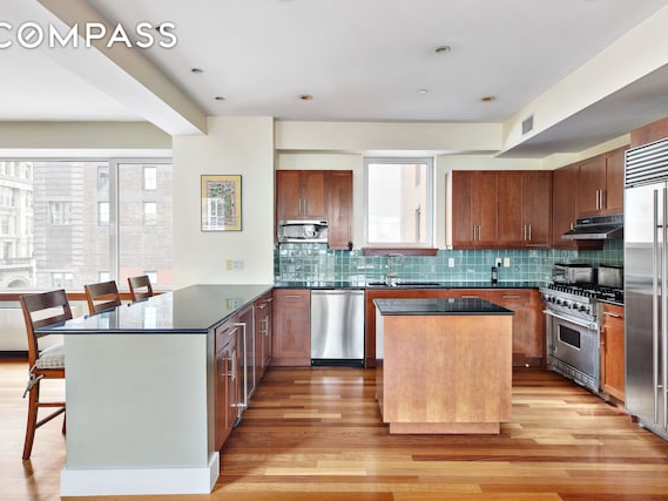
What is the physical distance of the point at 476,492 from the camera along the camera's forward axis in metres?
2.27

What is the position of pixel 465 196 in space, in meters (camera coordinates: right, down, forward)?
(1.55, -0.63, 4.94)

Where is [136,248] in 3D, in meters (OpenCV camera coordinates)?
(-2.48, -0.03, 5.37)

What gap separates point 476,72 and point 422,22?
37.7 inches

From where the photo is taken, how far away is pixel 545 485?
2.32 m

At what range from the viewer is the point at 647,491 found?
2270 millimetres

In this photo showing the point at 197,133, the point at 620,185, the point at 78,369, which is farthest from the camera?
the point at 197,133

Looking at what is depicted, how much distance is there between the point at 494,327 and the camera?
2913 mm

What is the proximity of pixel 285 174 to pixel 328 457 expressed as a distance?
10.4 ft

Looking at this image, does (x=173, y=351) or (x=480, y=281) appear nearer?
(x=173, y=351)

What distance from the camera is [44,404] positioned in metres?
2.70

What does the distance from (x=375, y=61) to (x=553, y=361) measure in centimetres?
351

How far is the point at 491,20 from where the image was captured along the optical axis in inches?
103

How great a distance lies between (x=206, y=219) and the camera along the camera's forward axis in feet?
15.5

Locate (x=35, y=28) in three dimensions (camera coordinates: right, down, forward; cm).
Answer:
(-165, -123, 238)

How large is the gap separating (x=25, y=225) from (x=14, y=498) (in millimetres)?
4071

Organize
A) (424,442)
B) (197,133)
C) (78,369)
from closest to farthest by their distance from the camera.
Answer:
(78,369) → (424,442) → (197,133)

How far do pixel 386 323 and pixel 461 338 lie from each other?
53cm

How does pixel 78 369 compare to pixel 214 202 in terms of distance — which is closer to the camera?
pixel 78 369

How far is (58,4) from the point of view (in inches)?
87.6

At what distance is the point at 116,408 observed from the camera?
2.26m

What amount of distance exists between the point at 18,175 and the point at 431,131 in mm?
5131
